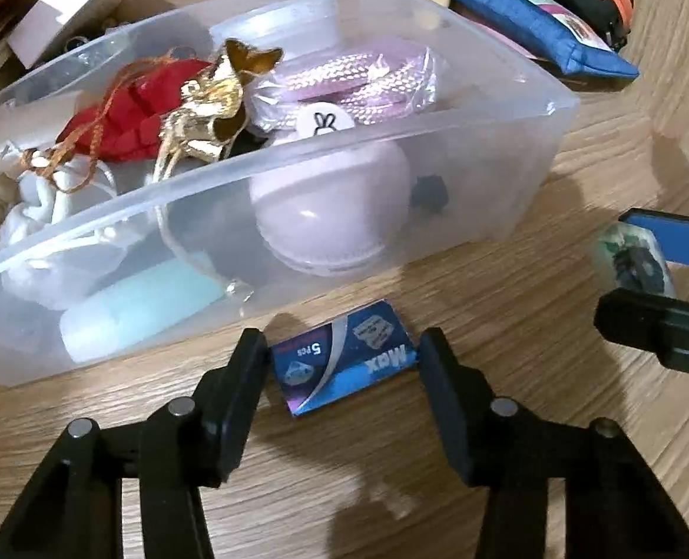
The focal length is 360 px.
**Find the distance between the point at (353, 77) and the camera. [mm]**
106mm

**which is deeper the point at (392, 521) or the point at (161, 448)**
The point at (392, 521)

**Straight-line distance, the point at (642, 192) to the point at (392, 521), in mm?**
235mm

